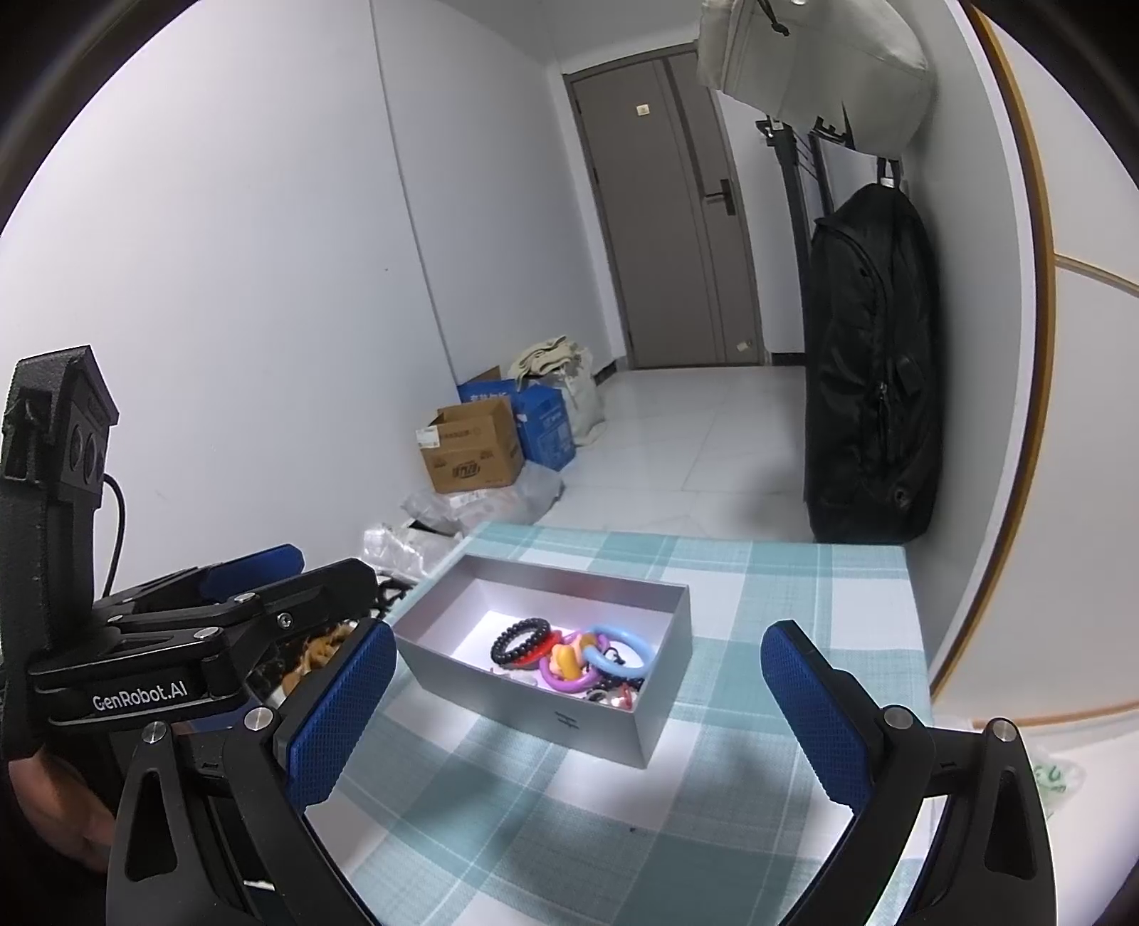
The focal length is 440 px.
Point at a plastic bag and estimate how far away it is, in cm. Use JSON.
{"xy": [456, 512], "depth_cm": 120.5}
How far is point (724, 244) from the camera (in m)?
2.02
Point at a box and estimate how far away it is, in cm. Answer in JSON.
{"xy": [445, 635], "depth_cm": 31.9}
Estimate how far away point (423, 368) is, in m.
1.32
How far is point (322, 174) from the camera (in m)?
0.83
